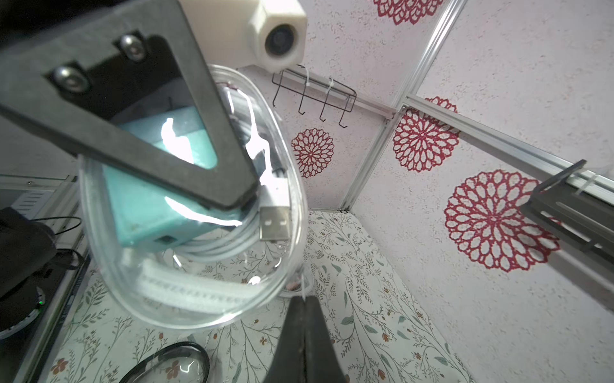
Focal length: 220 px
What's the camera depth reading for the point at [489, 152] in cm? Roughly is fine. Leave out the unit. 51
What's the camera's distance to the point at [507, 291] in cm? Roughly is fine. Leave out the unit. 47
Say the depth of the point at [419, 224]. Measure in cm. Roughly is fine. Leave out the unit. 64
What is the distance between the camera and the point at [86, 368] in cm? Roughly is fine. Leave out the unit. 28
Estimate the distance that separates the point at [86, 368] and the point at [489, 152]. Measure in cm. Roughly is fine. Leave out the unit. 81
